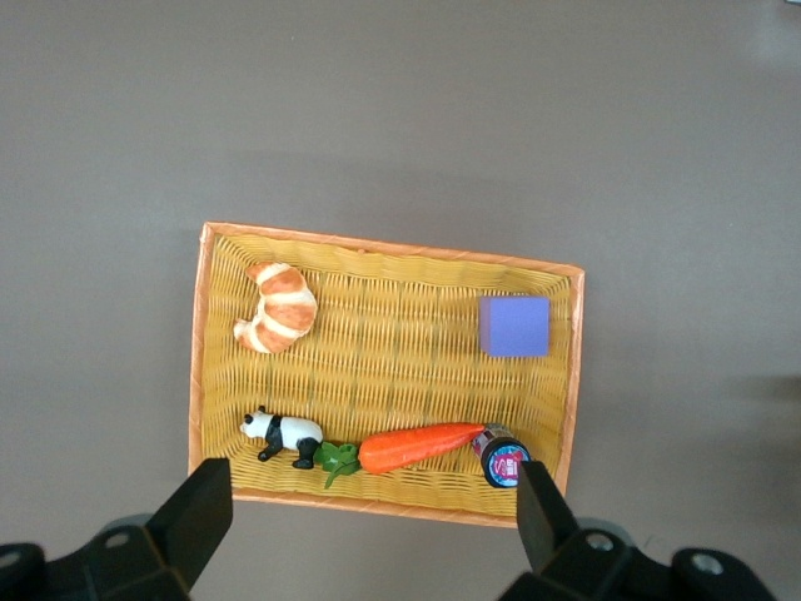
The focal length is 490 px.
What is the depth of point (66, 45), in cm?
53.0
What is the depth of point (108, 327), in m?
0.549
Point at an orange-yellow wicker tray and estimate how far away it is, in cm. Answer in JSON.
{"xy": [389, 259], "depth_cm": 50.9}
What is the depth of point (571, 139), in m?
0.555
